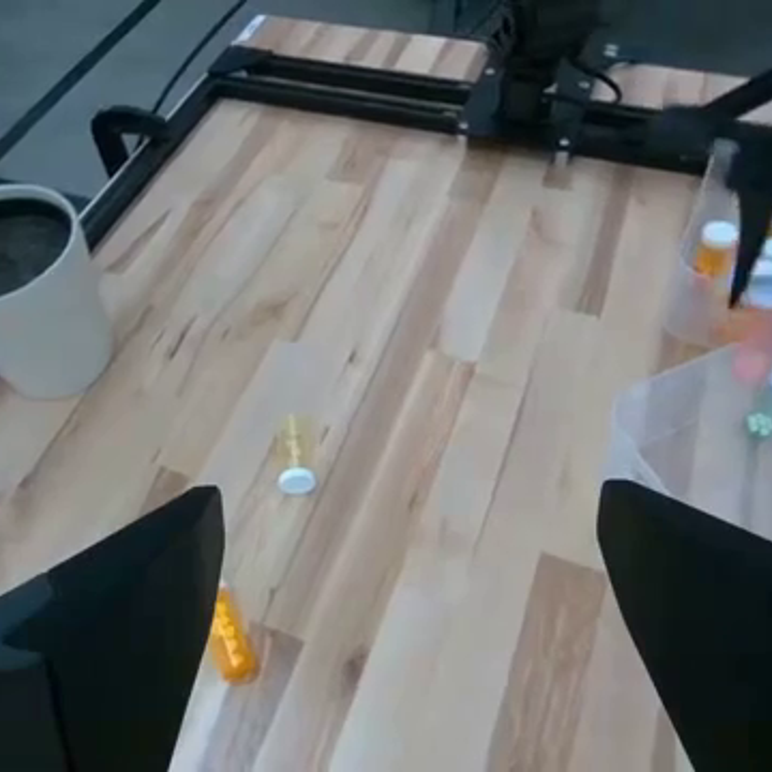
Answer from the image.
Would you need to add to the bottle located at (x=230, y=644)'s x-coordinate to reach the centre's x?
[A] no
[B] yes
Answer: B
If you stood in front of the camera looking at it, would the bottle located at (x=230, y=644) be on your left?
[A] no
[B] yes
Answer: A
